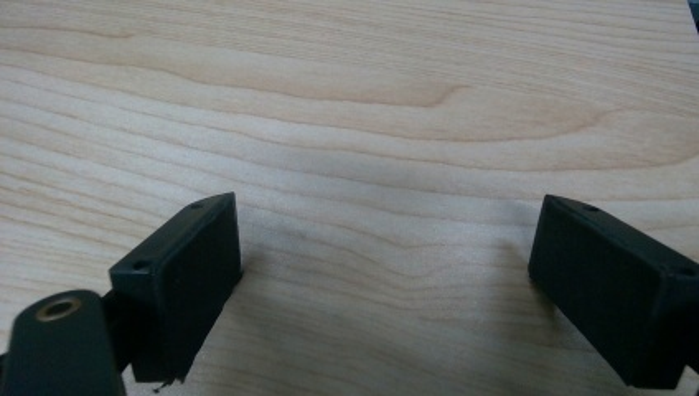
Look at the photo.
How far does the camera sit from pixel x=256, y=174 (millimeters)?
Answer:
115 mm
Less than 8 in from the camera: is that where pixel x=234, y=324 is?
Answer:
yes
